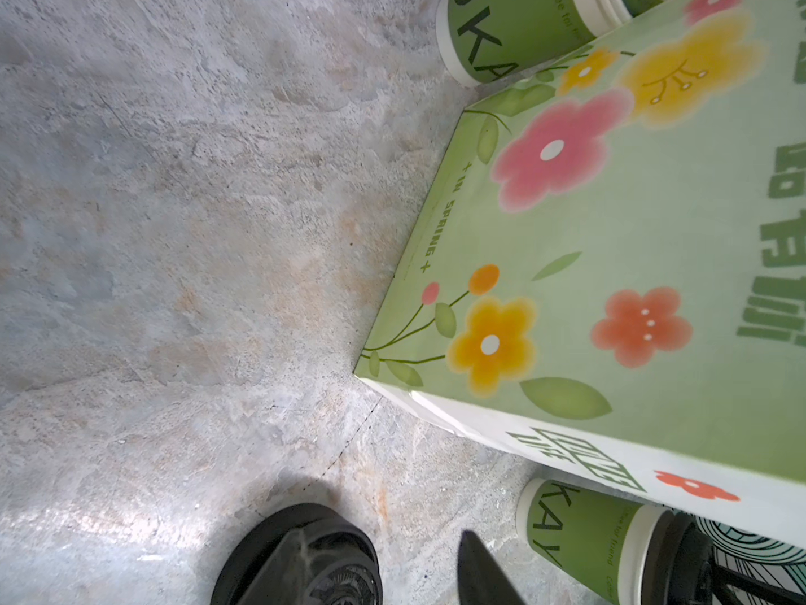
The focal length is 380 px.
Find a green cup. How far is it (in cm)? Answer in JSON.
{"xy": [594, 532], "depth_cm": 31.0}
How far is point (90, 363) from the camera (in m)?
0.16
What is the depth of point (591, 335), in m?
0.14
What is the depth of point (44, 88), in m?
0.15
